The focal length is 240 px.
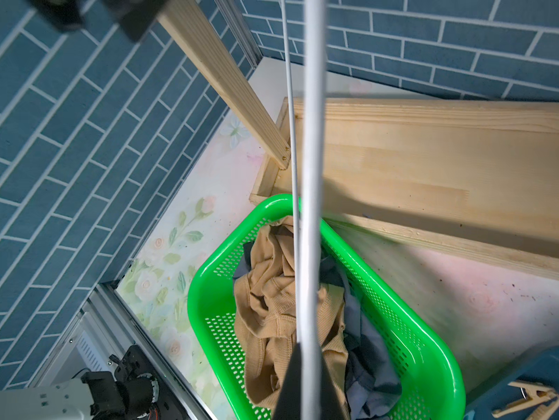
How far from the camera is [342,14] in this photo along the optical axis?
1.503 feet

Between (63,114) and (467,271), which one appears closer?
(467,271)

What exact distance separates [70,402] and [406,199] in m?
0.598

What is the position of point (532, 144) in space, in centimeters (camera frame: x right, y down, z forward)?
(41.8, -10.1, 35.3)

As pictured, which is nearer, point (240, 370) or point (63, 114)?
point (240, 370)

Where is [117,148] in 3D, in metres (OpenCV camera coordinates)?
(-0.361, -0.127, 0.573)

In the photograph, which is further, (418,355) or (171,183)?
(171,183)

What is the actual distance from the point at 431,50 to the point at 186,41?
0.405m

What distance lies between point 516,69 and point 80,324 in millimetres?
1034

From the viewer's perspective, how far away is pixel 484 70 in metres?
0.376

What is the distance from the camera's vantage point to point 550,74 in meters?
0.322

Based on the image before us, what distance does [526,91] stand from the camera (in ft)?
1.179

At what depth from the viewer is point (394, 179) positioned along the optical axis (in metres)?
0.430

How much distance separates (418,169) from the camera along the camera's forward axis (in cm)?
41.7

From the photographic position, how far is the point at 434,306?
344 mm

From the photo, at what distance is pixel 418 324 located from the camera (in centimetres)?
27.1

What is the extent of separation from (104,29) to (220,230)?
1.340 feet
